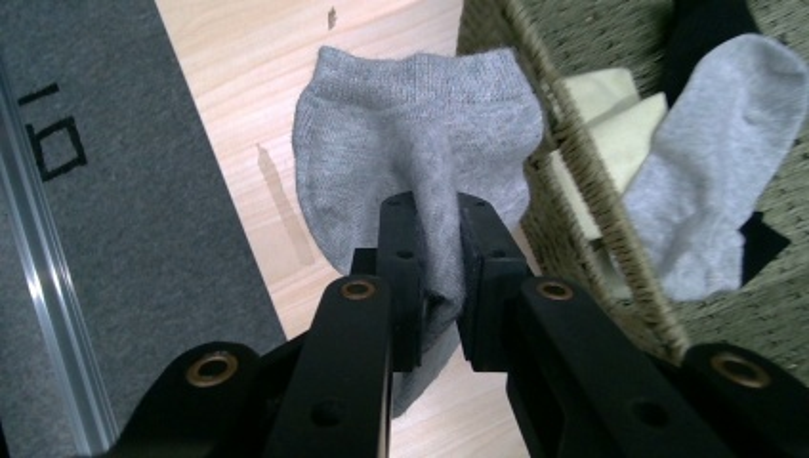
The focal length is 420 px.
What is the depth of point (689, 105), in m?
0.227
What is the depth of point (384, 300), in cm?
7.2
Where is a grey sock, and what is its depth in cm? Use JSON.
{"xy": [729, 128], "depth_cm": 23.5}
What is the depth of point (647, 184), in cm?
23.5
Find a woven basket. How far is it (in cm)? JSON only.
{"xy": [580, 37], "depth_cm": 27.8}
